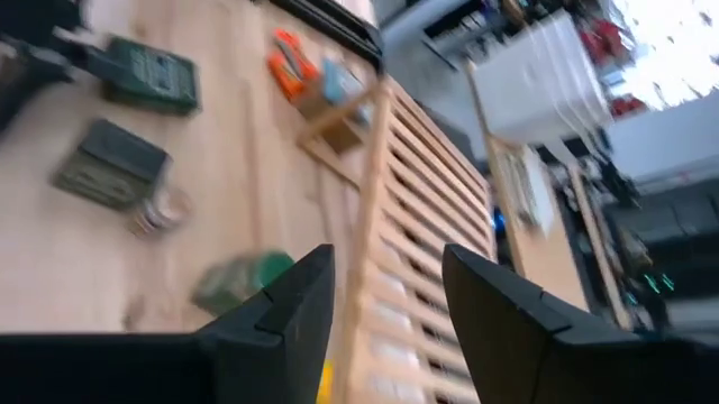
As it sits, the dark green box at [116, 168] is 3.2 inches tall.
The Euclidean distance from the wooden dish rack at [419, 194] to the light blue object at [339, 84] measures 8.6 inches.
